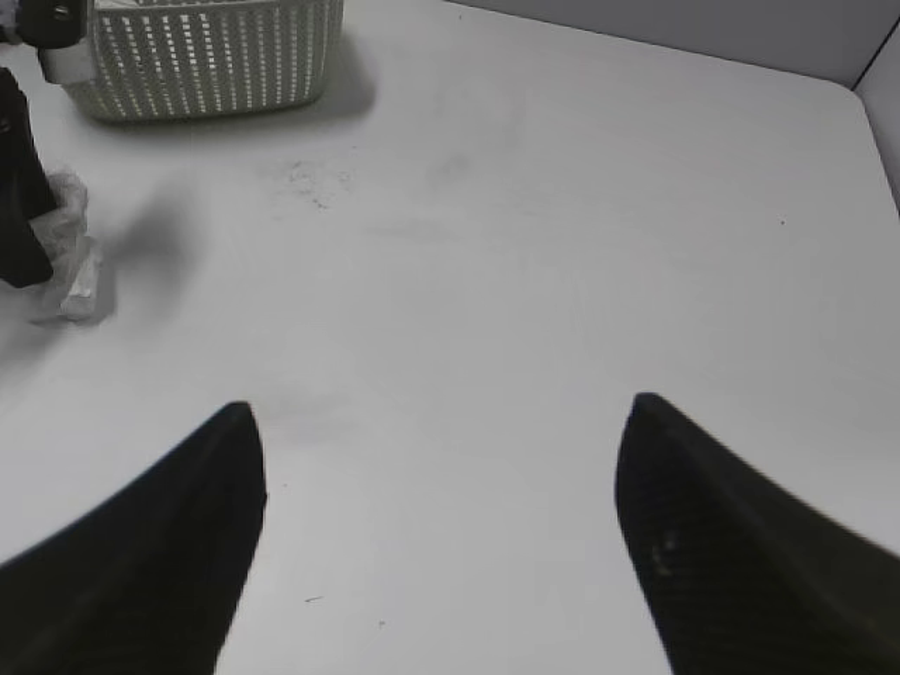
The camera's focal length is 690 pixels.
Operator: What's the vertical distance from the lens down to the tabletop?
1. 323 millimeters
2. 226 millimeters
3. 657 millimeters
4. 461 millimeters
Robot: 1.
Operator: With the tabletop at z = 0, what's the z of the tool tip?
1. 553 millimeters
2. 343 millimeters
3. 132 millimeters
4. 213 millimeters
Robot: 4.
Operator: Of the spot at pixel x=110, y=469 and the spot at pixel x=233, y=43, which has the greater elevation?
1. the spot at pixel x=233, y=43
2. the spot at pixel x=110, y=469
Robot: 1.
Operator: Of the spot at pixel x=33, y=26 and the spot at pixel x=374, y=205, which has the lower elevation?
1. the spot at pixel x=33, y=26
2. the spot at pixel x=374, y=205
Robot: 2.
